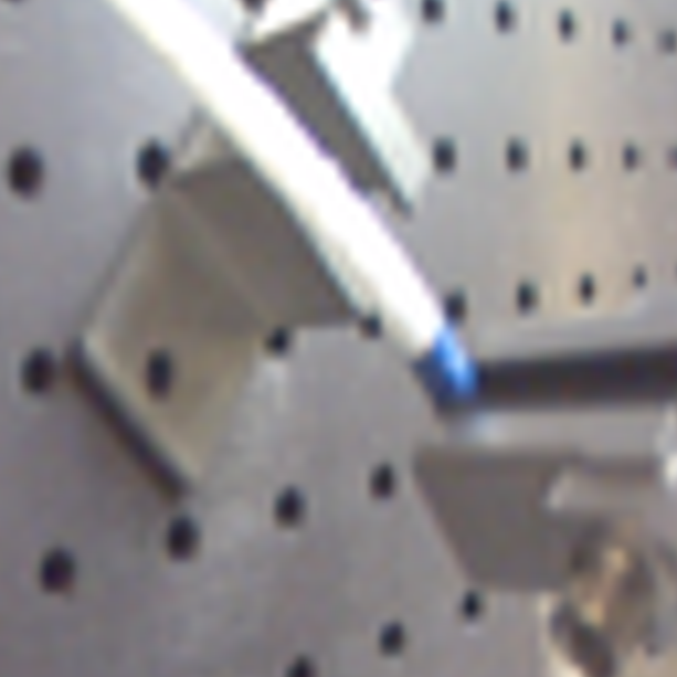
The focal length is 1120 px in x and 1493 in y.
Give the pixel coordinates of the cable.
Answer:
(185, 37)

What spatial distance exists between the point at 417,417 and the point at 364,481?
0.058 feet

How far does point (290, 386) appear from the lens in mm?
210

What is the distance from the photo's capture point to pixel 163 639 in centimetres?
18.9

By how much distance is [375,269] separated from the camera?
134 mm

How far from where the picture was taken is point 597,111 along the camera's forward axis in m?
0.282

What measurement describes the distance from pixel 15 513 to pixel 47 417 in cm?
1.3

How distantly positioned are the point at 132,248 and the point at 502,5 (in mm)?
116

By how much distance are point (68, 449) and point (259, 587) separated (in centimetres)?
4.4

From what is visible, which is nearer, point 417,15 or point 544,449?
point 544,449

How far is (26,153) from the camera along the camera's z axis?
177mm

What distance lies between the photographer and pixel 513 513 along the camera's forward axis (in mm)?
128

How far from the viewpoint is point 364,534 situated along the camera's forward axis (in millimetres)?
222

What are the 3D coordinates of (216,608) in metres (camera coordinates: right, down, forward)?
(-0.022, 0.036, 0.197)

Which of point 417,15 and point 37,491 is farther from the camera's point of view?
point 417,15

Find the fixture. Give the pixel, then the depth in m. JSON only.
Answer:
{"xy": [227, 238], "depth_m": 0.191}

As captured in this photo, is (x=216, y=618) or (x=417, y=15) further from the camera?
(x=417, y=15)

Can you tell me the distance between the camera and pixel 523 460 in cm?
12.2

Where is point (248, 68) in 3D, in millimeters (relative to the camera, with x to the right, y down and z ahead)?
(-16, -36, 197)
